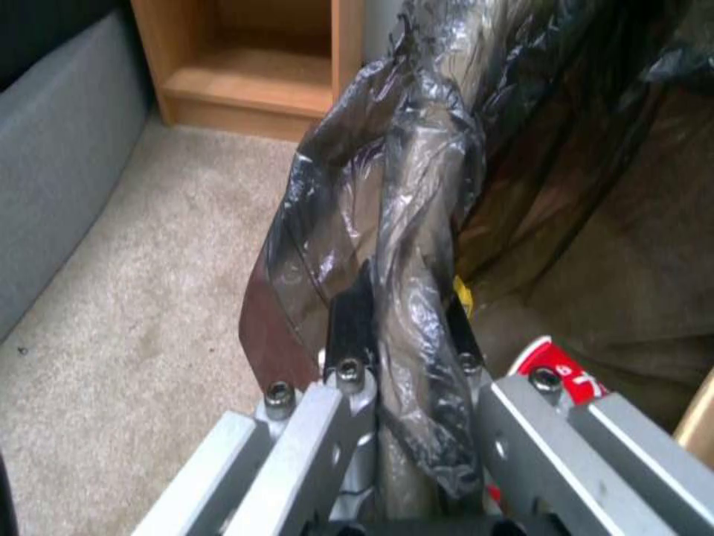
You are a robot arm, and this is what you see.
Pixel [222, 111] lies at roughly 29.9 inches from the camera.
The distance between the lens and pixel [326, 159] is 6.5 inches.
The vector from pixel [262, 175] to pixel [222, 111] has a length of 6.2 inches.
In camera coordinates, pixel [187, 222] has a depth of 24.5 inches.
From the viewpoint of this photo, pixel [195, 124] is 30.5 inches away.
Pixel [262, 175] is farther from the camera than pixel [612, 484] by 25.1 inches.
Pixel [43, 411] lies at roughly 16.8 inches from the camera.
